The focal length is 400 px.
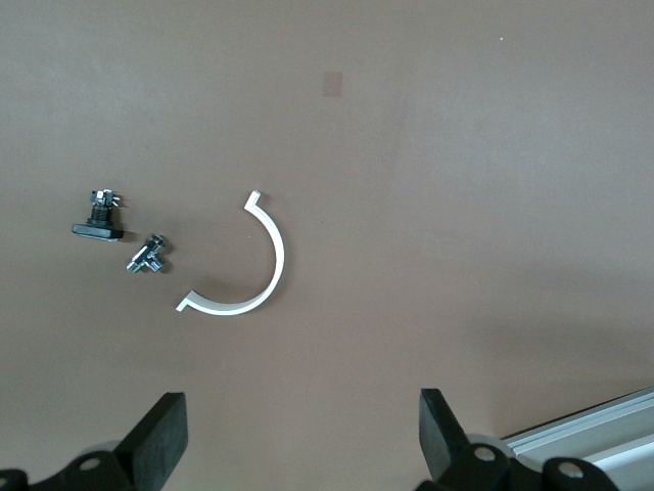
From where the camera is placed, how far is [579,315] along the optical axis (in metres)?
0.556

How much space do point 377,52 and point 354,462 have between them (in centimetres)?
58.4

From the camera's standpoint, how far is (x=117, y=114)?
0.505 metres

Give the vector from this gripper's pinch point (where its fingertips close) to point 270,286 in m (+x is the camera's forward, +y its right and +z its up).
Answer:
(0.375, -0.071, 0.012)

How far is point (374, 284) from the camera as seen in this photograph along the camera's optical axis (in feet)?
1.801

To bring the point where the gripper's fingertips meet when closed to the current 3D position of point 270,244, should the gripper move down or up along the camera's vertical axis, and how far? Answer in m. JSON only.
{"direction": "up", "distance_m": 0.069}

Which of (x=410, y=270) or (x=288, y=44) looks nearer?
(x=288, y=44)

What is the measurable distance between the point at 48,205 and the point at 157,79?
226mm

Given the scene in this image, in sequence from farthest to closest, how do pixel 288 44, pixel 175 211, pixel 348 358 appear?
pixel 348 358 > pixel 175 211 > pixel 288 44

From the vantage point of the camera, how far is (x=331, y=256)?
1.775 ft

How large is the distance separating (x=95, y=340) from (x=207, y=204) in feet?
0.861

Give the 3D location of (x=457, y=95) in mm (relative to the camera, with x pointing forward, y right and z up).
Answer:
(499, 161, 195)

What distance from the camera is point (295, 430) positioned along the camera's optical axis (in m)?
0.595

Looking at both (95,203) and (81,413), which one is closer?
(95,203)

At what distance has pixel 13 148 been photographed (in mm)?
513

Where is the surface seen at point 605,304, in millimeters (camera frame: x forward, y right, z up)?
(553, 388, -76)

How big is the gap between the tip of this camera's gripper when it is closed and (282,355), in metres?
0.420

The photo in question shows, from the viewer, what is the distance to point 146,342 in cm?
56.7

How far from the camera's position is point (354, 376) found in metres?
0.576

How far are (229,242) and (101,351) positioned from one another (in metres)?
0.252

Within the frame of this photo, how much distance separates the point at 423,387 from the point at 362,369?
95mm

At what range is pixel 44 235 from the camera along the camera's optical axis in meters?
0.536

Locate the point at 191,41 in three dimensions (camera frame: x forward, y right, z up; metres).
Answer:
(0.487, -0.172, 0.258)

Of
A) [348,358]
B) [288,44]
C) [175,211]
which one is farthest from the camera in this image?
[348,358]

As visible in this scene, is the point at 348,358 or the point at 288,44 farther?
the point at 348,358

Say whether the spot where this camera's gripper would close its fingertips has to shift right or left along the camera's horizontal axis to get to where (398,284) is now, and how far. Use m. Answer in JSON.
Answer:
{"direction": "right", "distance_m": 0.104}

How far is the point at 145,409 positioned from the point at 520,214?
23.90 inches
